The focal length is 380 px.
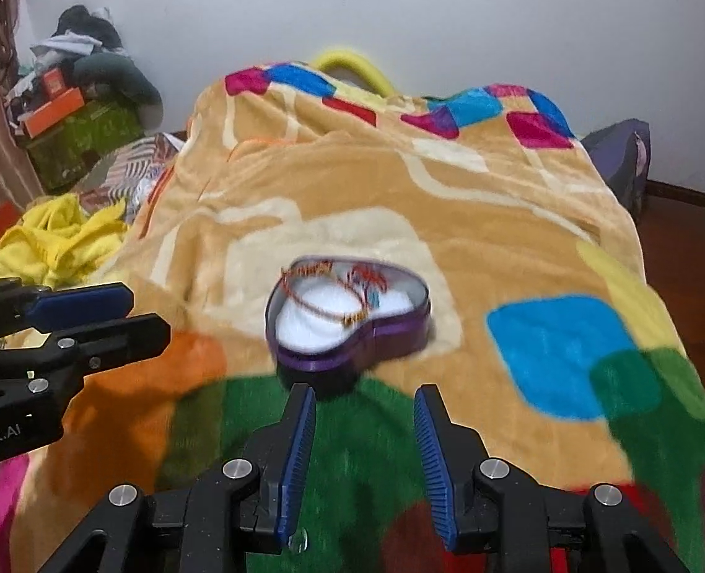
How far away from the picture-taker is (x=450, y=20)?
3.659 feet

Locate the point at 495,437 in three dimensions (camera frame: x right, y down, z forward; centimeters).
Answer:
(7.2, 7.5, 17.2)

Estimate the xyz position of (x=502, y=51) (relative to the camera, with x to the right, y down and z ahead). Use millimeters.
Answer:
(550, -884, 1152)

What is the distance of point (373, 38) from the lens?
4.027 ft

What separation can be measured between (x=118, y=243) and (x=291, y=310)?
494mm

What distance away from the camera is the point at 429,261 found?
294 mm

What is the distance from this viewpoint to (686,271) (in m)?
1.028

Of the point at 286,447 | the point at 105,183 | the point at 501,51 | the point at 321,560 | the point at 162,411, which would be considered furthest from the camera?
the point at 501,51

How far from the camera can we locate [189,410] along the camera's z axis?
0.683 feet

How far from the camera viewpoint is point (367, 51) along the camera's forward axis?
50.03 inches

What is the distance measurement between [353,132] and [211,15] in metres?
1.246

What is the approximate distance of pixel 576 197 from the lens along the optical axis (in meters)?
0.489

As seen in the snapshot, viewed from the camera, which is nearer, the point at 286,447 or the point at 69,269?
the point at 286,447

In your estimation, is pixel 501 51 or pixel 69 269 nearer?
pixel 69 269

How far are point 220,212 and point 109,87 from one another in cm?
156.7

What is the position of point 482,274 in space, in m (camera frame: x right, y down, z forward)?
(0.096, -0.009, 0.274)

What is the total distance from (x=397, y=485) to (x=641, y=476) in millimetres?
134

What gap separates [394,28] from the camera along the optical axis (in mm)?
1185

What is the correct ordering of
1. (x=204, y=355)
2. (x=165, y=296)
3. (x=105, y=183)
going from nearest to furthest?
(x=204, y=355) → (x=165, y=296) → (x=105, y=183)

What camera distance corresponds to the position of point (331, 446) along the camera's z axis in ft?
0.618

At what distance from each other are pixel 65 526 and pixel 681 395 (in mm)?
386

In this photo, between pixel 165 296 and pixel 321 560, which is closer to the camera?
pixel 321 560

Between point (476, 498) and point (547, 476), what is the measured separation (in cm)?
11.1
